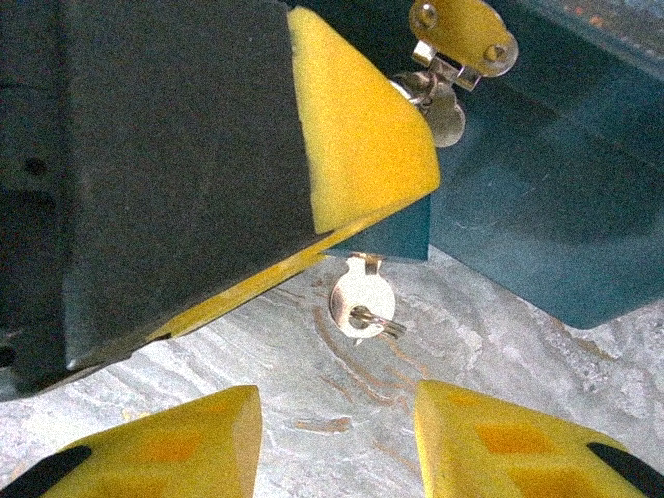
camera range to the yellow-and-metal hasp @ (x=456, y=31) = 8.1 centimeters
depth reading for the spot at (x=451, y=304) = 18.2 centimeters
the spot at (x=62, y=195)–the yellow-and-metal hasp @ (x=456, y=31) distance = 7.6 centimeters
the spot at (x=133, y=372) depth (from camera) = 17.5 centimeters
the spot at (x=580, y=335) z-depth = 18.1 centimeters
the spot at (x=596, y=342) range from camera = 18.0 centimeters
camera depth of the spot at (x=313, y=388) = 17.5 centimeters
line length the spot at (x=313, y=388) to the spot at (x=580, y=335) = 12.2 centimeters
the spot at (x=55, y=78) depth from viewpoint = 5.5 centimeters
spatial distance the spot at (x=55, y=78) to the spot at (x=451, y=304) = 16.3 centimeters
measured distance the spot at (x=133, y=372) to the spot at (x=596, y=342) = 20.5 centimeters
